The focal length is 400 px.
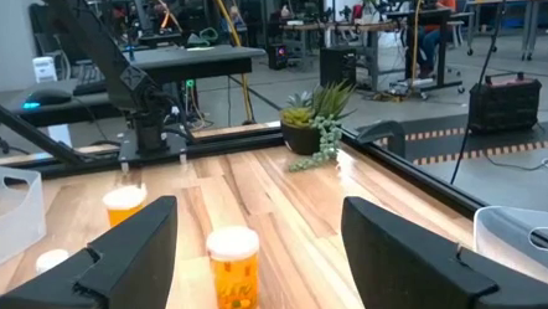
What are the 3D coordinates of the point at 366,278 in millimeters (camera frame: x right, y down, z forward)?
(21, 28, 96)

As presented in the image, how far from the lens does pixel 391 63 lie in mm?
4511

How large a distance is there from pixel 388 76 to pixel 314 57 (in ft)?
3.32

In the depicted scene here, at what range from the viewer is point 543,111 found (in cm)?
383.4

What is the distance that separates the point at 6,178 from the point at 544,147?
3443mm

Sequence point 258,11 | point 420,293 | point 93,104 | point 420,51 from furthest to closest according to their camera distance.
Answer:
point 258,11 > point 420,51 > point 93,104 > point 420,293

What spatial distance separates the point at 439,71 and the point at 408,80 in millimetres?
305

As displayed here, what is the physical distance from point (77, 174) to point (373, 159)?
0.53m

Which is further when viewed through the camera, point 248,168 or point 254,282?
point 248,168

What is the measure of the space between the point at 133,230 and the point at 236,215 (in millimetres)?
458

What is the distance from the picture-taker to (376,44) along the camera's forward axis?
171.37 inches

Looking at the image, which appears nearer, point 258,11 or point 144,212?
point 144,212

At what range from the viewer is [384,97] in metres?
4.45

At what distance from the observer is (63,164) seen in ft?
2.32

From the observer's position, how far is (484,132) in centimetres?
335.8

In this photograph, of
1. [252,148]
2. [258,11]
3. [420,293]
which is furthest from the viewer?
[258,11]

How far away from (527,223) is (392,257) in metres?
0.37

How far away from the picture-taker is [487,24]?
5.14 meters

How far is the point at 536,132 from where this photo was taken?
3.38m

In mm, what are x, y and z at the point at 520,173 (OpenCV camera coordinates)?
(1509, 112, 2660)

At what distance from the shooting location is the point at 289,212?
0.54 meters

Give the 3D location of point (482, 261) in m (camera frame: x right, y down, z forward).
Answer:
(0.036, 0.018, 0.074)

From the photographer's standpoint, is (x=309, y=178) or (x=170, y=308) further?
(x=309, y=178)
